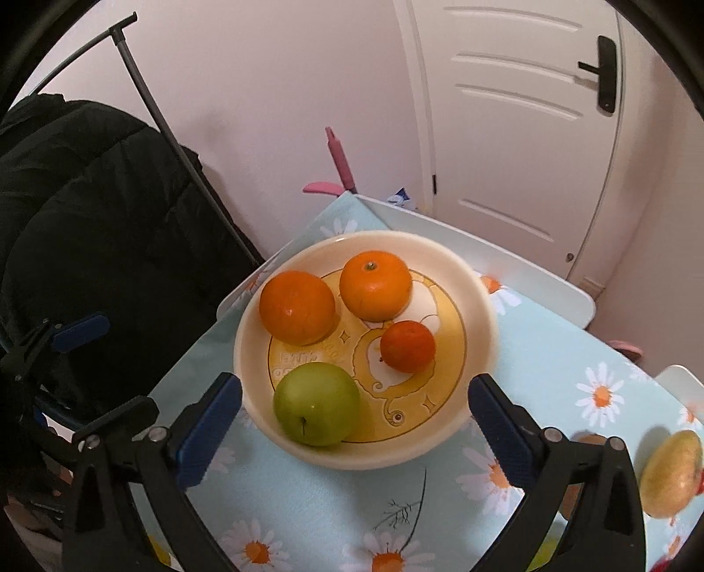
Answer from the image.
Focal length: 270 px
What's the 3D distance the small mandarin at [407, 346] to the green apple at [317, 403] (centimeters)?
7.0 cm.
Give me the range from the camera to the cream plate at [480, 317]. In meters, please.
0.181 m.
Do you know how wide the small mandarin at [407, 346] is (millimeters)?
38 mm.
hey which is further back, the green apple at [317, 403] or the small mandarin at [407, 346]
The small mandarin.
